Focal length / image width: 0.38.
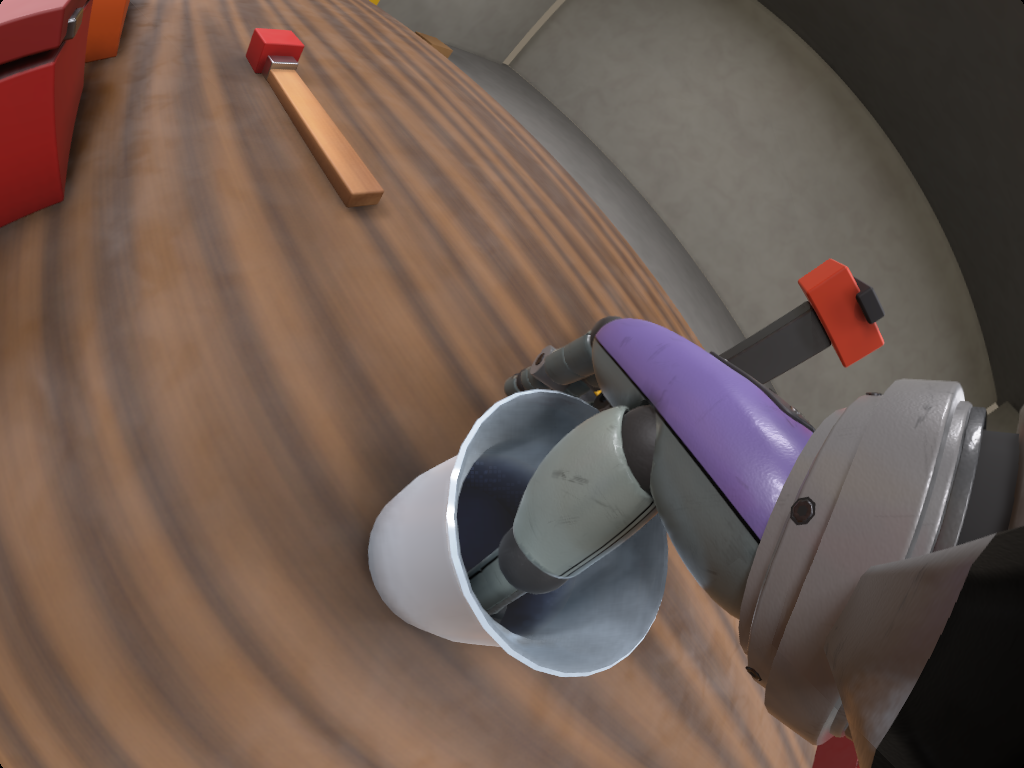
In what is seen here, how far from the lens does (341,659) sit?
4.50 inches

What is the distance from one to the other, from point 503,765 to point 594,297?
14.89 inches

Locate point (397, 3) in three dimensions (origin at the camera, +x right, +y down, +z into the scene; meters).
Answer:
(-1.292, -4.293, 2.669)

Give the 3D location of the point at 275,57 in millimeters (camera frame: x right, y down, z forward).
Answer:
(-226, -312, 221)

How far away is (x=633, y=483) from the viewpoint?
0.077 m

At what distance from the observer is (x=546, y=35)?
14.195 ft

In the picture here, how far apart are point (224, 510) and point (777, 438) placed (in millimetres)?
174

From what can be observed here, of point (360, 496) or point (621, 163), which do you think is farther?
point (621, 163)

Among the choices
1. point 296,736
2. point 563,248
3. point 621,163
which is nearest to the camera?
point 296,736

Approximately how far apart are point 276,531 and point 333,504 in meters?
0.028

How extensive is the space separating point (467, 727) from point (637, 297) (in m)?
0.448

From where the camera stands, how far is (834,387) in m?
4.096

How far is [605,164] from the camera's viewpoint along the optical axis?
4.413 metres

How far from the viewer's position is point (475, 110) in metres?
0.457

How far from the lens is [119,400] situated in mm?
99

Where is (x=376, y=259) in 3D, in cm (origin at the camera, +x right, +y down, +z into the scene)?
(-8.5, -7.8, 22.2)

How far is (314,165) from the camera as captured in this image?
224 millimetres

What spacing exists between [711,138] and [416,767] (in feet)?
18.901

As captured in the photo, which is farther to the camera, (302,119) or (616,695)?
(302,119)

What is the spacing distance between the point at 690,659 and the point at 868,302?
0.275m

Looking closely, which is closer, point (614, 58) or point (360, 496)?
point (360, 496)

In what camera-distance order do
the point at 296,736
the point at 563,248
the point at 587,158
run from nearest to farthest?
the point at 296,736, the point at 563,248, the point at 587,158

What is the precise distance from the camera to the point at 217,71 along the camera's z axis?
198mm
